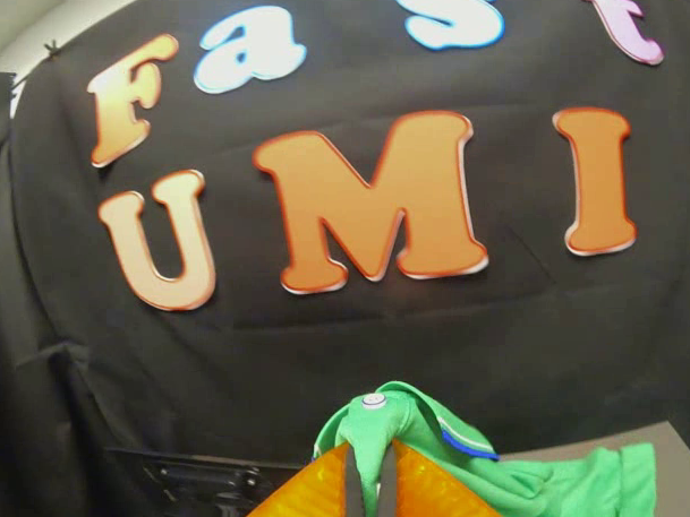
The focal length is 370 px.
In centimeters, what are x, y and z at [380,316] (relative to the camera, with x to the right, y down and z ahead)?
(6.2, 11.8, 64.5)

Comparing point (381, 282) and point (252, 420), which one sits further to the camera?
point (252, 420)

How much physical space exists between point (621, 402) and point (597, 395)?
0.278ft

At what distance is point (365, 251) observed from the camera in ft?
2.029

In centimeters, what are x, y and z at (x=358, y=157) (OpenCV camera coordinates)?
(2.0, -19.1, 58.2)

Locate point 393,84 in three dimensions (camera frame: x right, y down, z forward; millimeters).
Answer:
(75, -340, 545)

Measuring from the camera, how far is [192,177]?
0.638 metres

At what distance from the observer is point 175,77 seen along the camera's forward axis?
0.603 meters

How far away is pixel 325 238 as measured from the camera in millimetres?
624

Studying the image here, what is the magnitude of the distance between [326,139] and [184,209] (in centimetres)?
31.2

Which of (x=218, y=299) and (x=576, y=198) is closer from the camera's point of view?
(x=576, y=198)

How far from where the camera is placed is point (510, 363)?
618 mm

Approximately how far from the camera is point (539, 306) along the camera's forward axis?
58.4 cm

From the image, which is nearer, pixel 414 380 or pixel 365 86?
pixel 365 86

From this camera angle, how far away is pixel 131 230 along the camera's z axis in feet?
2.273

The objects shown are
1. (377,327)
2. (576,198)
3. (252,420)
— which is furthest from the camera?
(252,420)

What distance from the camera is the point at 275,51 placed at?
564mm

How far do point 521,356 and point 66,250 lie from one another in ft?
3.515

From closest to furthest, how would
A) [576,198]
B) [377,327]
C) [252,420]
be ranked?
[576,198]
[377,327]
[252,420]

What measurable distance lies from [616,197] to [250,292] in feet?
2.339

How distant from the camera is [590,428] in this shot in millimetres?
604

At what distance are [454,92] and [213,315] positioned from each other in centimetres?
66.3

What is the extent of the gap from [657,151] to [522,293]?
1.435ft
